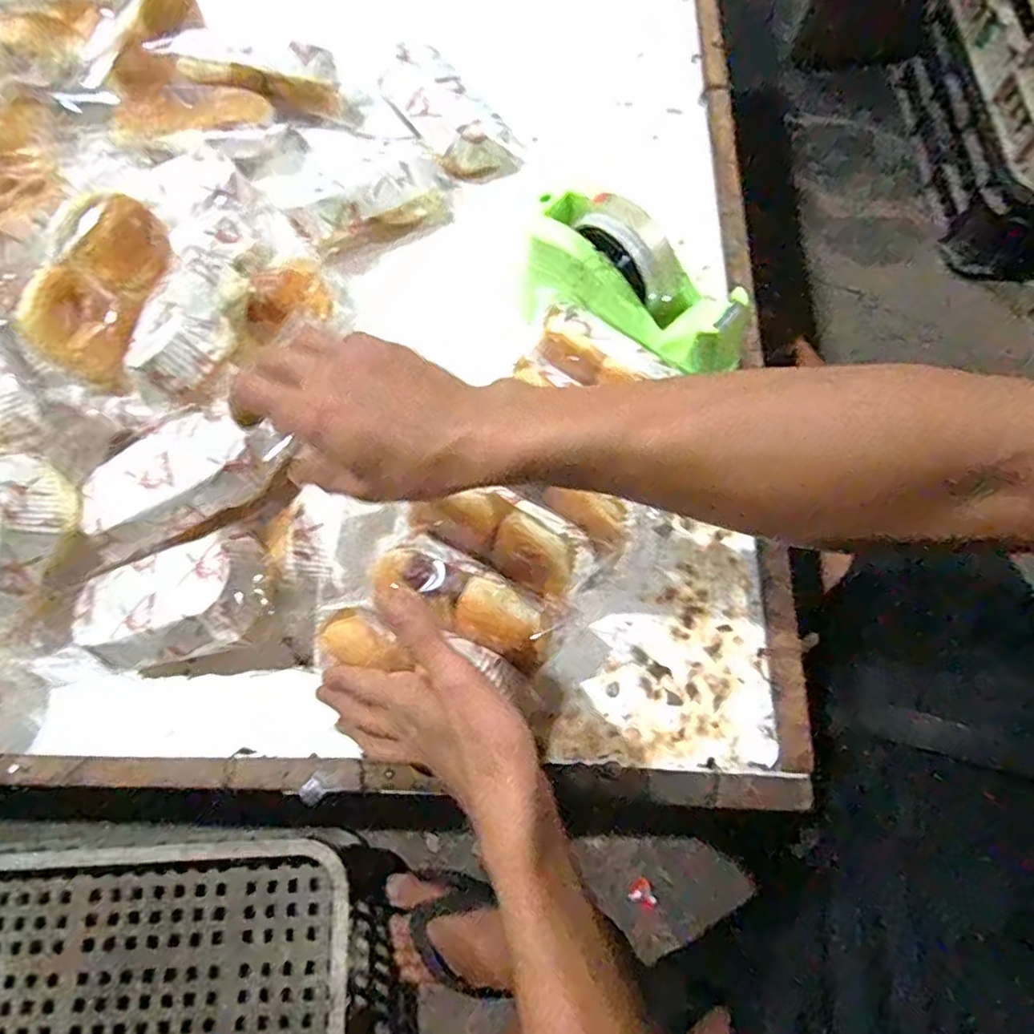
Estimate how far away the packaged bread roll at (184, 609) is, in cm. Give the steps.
Opposite edges: (73, 641), (270, 575)
Real span ≈ 13.9 cm
Span in pixels = √((270 − 73)² + (641 − 575)²) = 208 px
Focal length ≈ 630 px
Depth = focal length × real span / span in pixels = 630 × 13.9 / 208 = 42.1 cm
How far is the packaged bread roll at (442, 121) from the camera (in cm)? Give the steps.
Opposite edges: (396, 46), (504, 177)
Real span ≈ 16.1 cm
Span in pixels = √((504 − 396)² + (177 − 46)²) = 170 px
Depth = focal length × real span / span in pixels = 630 × 16.1 / 170 = 59.7 cm
